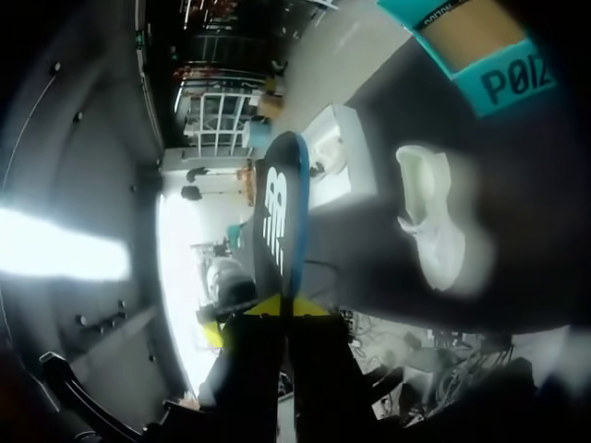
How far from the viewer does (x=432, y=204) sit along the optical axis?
0.885ft

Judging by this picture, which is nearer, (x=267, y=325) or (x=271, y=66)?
(x=267, y=325)

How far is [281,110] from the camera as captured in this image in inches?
112.96

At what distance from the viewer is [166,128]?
3.960 metres

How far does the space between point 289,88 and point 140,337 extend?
5.918 m

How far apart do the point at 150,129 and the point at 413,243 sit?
4887mm

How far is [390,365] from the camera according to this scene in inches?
46.47

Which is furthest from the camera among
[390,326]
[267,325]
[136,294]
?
[136,294]

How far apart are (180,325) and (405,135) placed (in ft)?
16.545

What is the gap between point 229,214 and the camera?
4.592 m

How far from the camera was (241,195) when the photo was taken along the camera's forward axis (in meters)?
4.790

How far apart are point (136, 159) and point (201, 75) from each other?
8.590ft

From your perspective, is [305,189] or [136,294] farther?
[136,294]

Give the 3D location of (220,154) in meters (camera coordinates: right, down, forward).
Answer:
(-1.822, -1.792, 4.699)

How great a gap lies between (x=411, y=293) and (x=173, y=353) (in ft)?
17.606

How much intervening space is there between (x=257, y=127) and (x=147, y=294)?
4.483 metres

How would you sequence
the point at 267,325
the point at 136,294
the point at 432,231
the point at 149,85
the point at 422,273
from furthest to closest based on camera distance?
the point at 136,294, the point at 149,85, the point at 422,273, the point at 432,231, the point at 267,325

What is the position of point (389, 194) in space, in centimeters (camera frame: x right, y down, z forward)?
(25.9, -7.3, 45.5)

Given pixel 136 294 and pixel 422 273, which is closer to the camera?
pixel 422 273

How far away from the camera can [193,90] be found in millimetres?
2356

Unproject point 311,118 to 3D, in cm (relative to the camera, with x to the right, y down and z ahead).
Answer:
(27.6, -128.8, 216.4)

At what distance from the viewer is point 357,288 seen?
58.9 centimetres

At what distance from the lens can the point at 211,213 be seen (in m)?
4.442
